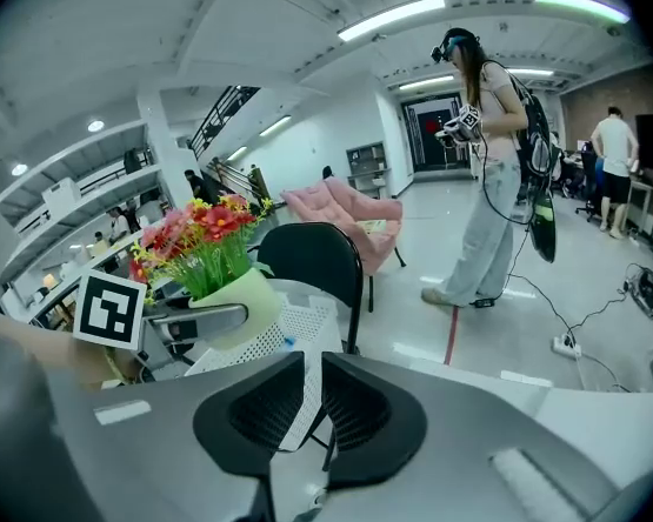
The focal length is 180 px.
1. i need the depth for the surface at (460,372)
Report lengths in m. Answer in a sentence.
In camera coordinates, the surface at (460,372) has a depth of 0.349 meters.
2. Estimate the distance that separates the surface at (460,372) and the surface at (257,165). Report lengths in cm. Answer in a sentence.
The direct distance between the surface at (460,372) and the surface at (257,165) works out to 665.1 centimeters.
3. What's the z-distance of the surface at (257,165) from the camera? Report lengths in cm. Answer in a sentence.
From the viewpoint of this photo, the surface at (257,165) is 532.8 centimeters away.
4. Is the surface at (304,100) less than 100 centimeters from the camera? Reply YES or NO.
NO
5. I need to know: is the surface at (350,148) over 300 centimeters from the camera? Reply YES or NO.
YES
